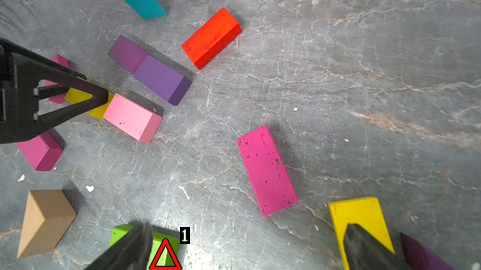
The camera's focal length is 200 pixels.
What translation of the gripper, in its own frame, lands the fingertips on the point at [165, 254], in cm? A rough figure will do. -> Left: 7 cm, down: 8 cm and forward: 4 cm.
